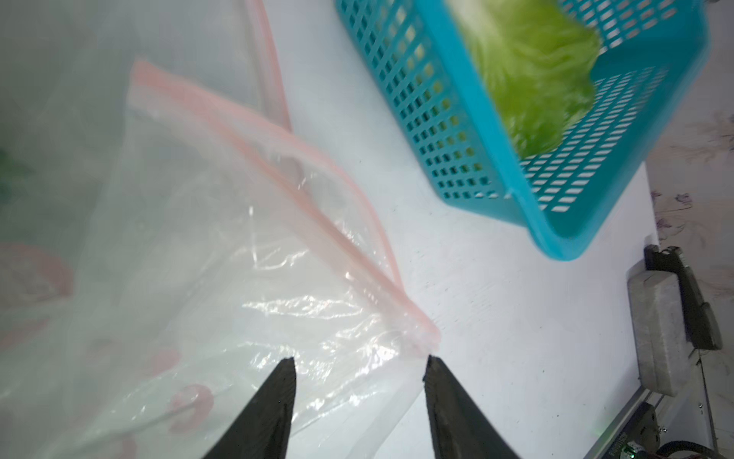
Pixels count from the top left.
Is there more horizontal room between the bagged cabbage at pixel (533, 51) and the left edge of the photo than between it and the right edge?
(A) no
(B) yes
(B)
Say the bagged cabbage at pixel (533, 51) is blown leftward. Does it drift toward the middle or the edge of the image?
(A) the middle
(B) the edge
(A)
